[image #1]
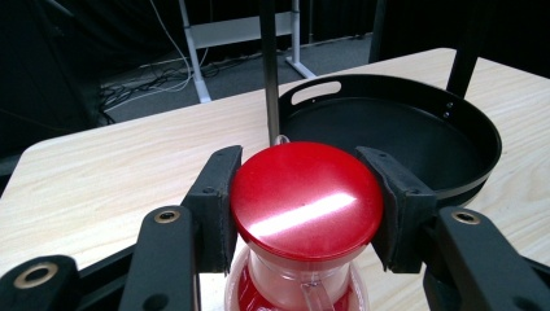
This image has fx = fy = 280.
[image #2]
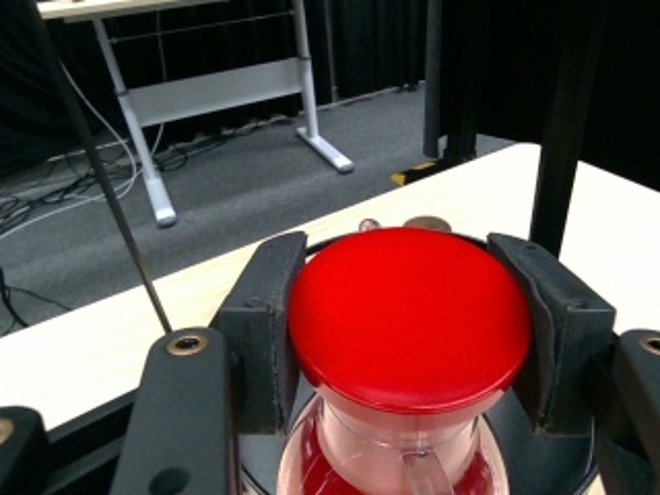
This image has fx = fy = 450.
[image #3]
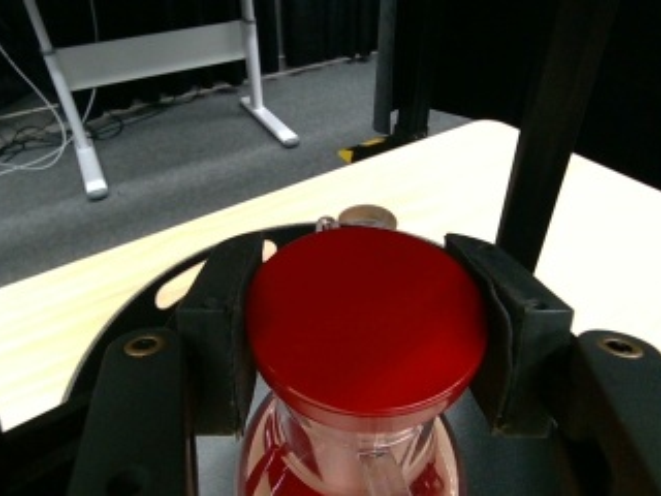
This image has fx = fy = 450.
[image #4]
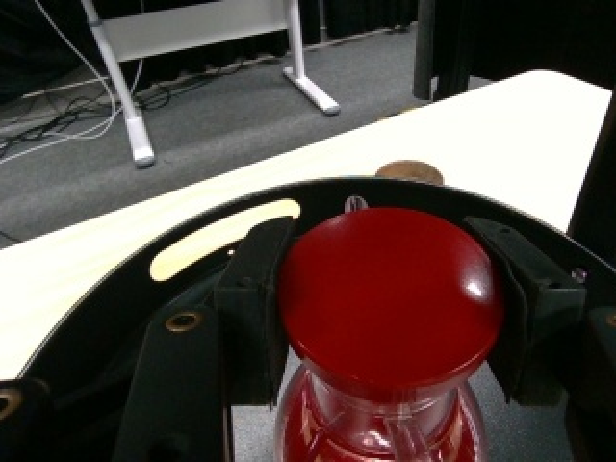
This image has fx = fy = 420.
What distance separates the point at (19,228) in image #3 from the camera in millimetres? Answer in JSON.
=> {"estimate_mm": 1372}
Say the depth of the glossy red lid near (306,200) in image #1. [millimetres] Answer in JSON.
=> {"estimate_mm": 80}
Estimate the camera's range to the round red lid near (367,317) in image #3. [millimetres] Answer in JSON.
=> {"estimate_mm": 81}
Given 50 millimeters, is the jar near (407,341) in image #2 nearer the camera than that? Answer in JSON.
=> {"estimate": false}
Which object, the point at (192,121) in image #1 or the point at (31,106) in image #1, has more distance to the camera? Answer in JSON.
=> {"estimate": "point at (31,106) in image #1"}
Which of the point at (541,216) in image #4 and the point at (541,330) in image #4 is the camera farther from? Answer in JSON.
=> {"estimate": "point at (541,216) in image #4"}
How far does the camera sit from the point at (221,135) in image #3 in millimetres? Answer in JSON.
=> {"estimate_mm": 1832}
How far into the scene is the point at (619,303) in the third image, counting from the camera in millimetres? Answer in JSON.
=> {"estimate_mm": 309}
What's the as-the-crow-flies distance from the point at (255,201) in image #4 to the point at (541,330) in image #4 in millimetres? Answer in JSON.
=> {"estimate_mm": 182}
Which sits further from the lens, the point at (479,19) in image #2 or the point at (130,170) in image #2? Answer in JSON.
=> {"estimate": "point at (130,170) in image #2"}
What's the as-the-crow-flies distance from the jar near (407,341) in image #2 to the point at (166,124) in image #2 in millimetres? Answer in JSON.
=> {"estimate_mm": 2196}
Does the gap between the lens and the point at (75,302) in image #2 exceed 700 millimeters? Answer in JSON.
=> {"estimate": true}
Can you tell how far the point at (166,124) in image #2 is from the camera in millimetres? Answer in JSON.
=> {"estimate_mm": 2058}
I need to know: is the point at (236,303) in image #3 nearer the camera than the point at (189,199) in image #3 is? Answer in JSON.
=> {"estimate": true}
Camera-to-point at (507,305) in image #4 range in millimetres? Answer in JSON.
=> {"estimate_mm": 79}
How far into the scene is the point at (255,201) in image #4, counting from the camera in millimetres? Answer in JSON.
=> {"estimate_mm": 235}
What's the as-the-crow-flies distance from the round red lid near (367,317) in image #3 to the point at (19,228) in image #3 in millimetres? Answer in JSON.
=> {"estimate_mm": 1630}
